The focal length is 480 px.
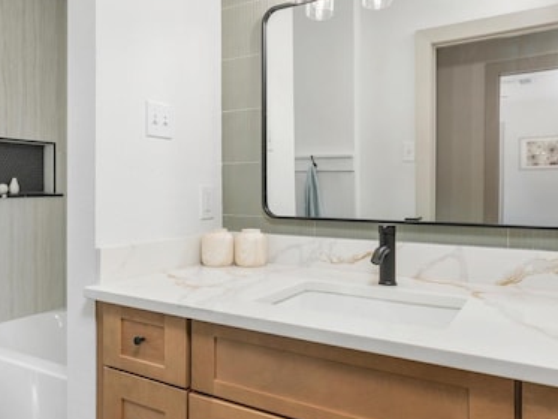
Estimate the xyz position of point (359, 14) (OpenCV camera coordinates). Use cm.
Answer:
(26, -64, 155)

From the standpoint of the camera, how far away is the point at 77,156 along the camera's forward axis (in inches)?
55.3

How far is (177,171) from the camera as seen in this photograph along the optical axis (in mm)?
1640

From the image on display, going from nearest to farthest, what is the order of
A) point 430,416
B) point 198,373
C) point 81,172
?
point 430,416 < point 198,373 < point 81,172

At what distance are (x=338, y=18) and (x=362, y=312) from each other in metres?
0.95

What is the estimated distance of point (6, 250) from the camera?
2.84 metres

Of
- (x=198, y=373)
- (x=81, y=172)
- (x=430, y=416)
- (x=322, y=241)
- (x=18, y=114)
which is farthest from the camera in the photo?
(x=18, y=114)

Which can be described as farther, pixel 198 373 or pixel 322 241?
pixel 322 241

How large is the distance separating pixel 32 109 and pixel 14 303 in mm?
1186

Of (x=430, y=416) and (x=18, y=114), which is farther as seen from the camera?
(x=18, y=114)

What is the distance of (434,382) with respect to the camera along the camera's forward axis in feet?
2.85

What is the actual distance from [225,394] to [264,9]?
1315 mm

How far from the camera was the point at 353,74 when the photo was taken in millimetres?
1564

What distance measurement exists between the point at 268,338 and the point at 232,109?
40.5 inches

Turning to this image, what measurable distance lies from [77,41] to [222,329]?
0.94 metres

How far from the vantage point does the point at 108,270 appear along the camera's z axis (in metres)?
1.37

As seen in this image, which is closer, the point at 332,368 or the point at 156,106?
the point at 332,368

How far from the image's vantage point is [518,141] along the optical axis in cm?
131

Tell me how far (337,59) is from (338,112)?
0.60 feet

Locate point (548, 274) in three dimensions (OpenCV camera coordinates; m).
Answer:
(0.70, 0.17, 1.28)

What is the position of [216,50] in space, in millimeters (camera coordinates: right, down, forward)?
(-243, -616, 1822)

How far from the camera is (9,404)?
2.14 m

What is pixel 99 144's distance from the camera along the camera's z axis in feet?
4.47
